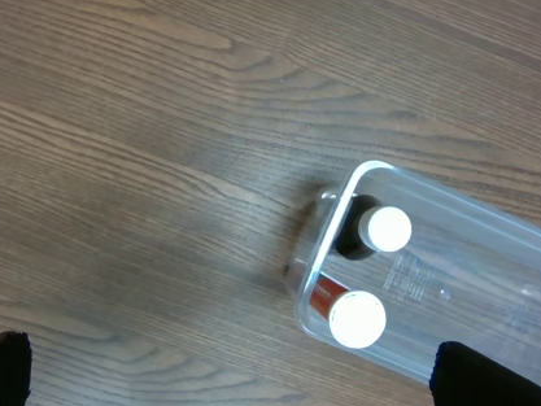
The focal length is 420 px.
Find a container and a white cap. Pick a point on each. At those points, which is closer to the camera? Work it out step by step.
Container: at (489, 284), depth ~ 40.2 cm
White cap: at (356, 311), depth ~ 24.7 cm
Compare the depths: 24.7 < 40.2
Closer: white cap
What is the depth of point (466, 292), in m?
0.401
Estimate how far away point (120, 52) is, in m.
0.373
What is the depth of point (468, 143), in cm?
40.1
